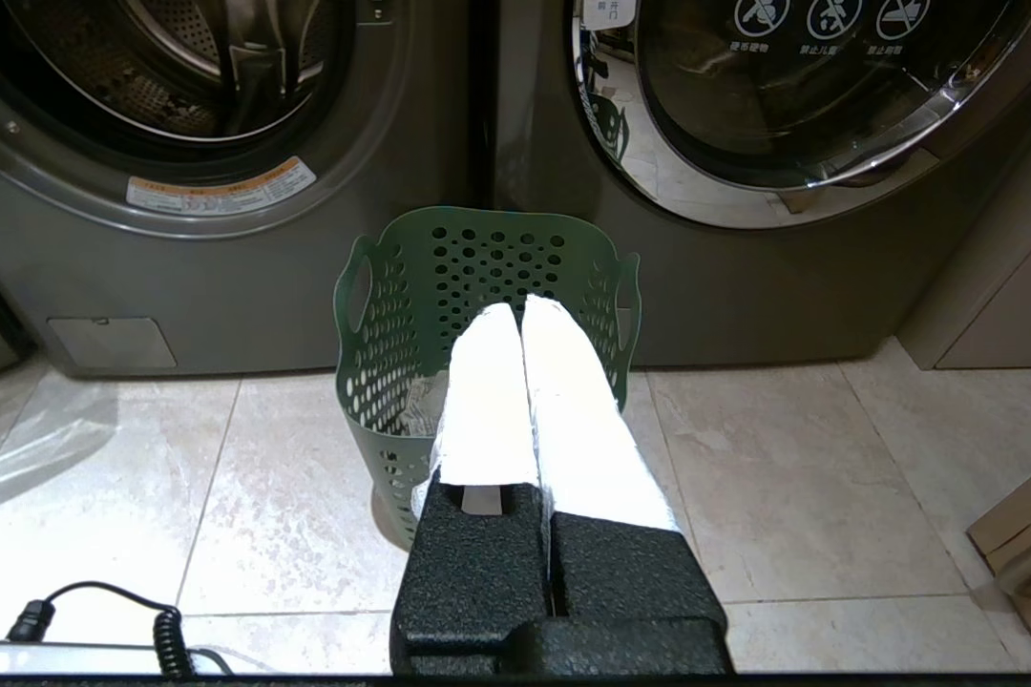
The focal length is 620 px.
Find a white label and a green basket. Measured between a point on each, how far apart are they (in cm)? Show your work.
White label: pixel (204, 201), depth ≈ 83.0 cm
Green basket: pixel (459, 259), depth ≈ 89.7 cm
Gap in the image plane ≈ 34.7 cm
Depth gap = 89.7 - 83.0 = 6.7 cm
Total distance = √(gap in the image plane² + depth gap²) = √(34.7² + 6.7²) = 35.3 cm
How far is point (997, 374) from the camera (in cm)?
108.4
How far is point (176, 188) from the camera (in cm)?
82.3
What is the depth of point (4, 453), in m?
0.944
